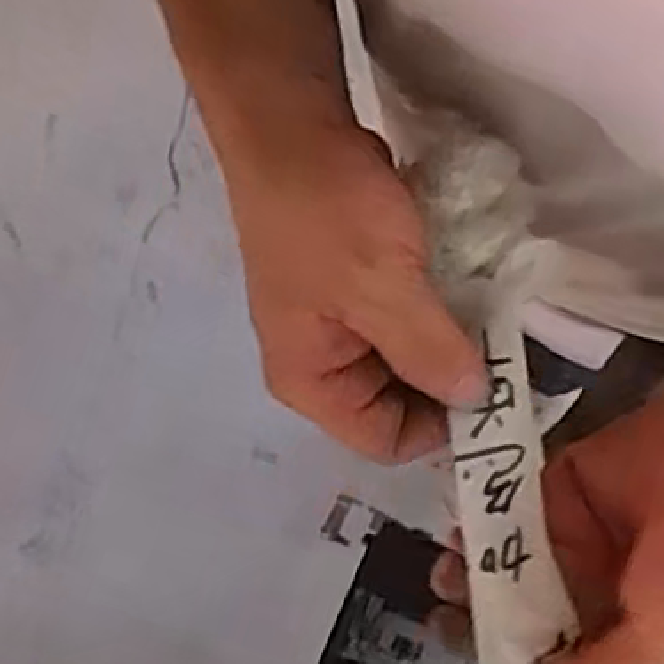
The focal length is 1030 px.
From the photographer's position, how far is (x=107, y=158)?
174.5cm

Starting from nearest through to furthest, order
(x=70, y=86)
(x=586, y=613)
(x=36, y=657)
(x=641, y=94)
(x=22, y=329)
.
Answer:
(x=641, y=94), (x=586, y=613), (x=36, y=657), (x=22, y=329), (x=70, y=86)

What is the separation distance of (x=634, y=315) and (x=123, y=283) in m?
1.250

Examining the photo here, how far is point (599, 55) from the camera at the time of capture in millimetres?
319

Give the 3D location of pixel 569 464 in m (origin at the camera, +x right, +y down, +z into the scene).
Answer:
(0.091, 0.051, 0.385)

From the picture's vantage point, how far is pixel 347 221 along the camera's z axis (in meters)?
0.343

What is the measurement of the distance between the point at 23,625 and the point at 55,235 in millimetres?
588

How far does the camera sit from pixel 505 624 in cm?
35.7

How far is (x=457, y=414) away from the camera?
14.54 inches

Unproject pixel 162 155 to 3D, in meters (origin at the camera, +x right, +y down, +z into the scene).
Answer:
(-0.257, -0.272, 1.702)

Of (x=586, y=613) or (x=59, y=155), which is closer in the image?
(x=586, y=613)

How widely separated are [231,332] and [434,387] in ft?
4.203

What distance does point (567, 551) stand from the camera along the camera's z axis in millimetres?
375

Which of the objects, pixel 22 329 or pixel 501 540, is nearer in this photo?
pixel 501 540

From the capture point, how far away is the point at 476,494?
36.9 cm

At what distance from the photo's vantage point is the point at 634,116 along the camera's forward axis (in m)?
0.333

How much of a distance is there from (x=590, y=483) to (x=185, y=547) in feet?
4.112

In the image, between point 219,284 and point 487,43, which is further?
point 219,284

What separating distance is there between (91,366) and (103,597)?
1.116ft

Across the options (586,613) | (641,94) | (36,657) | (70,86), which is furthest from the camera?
(70,86)

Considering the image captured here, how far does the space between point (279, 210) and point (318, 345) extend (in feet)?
0.156

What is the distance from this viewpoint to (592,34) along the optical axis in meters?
0.314

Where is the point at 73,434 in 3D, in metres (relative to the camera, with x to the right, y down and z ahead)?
(-0.371, 0.153, 1.583)
